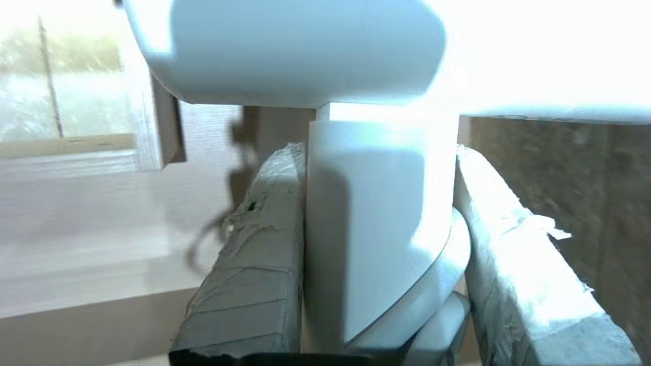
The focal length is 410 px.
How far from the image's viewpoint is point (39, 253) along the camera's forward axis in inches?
16.70

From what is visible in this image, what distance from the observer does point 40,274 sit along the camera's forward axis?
428mm

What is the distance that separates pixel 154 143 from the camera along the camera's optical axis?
35.1 centimetres

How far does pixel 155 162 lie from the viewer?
35.4 cm

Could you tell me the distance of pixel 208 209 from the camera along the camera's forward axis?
45.5cm

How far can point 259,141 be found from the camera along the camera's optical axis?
45.4 centimetres

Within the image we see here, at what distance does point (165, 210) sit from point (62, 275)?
11.9cm

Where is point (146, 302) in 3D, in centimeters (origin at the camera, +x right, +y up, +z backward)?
(-18.8, -12.6, -44.5)

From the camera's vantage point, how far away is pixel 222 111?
44.1 cm

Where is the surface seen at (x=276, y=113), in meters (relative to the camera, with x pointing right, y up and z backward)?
(-0.053, 0.075, -0.455)

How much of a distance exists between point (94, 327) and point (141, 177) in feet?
0.50

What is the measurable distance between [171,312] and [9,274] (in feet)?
0.53

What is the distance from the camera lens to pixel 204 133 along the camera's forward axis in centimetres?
43.9

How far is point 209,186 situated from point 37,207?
0.16m

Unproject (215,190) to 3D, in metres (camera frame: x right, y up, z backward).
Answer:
(-0.118, -0.008, -0.452)

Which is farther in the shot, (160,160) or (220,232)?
(220,232)

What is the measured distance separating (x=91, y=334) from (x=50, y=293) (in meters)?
0.08

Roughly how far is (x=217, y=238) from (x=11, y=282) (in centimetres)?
20.1

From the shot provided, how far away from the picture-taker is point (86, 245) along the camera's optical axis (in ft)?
1.42
